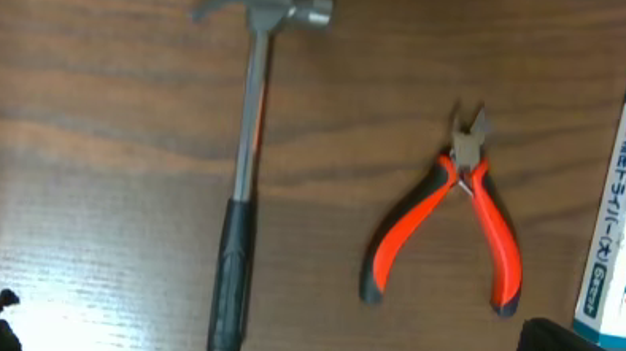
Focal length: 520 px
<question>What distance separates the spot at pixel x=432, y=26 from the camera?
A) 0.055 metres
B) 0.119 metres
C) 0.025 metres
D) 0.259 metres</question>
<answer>D) 0.259 metres</answer>
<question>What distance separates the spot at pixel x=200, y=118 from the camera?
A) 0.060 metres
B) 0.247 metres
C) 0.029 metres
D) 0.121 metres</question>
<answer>B) 0.247 metres</answer>
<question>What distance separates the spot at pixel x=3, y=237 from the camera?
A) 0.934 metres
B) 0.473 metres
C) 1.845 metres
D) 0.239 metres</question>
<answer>D) 0.239 metres</answer>
